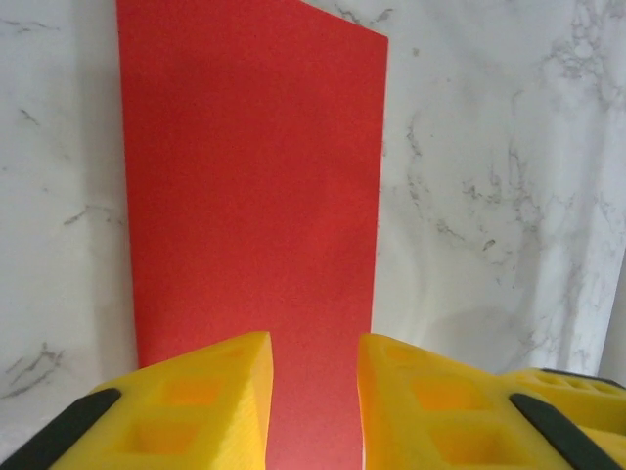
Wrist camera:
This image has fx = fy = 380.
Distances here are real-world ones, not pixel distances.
* **distance from point (272, 141) to point (22, 190):** 6.6cm
* **camera depth of point (272, 141):** 11.9cm
* **proximity winner point (333, 60) vs point (64, 95):** point (64, 95)
* **camera range to point (75, 390):** 9.3cm
* **point (555, 292) depth:** 33.5cm
* **point (22, 190) camera range:** 8.0cm
* **point-to-point distance point (64, 95)–point (333, 60):** 8.2cm
